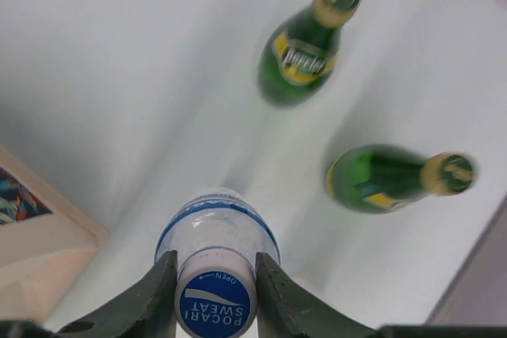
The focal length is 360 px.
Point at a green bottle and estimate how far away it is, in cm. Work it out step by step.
Location: (375, 178)
Edge pixels: (399, 148), (399, 207)
Apparent span = 207 − 148 = 59 px
True span ≈ 5.0 cm
Distance = focal length × true span / apparent span = 360 × 5.0 / 59 = 30.5 cm
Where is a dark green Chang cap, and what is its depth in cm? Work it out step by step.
Location: (447, 174)
Edge pixels: (448, 153), (448, 195)
Apparent span = 195 − 153 = 42 px
True span ≈ 2.7 cm
Distance = focal length × true span / apparent span = 360 × 2.7 / 42 = 23.1 cm
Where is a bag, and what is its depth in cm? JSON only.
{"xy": [11, 246], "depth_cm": 26.0}
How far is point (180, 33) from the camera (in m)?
0.393
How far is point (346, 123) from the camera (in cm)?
40.4
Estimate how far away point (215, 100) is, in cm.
39.9
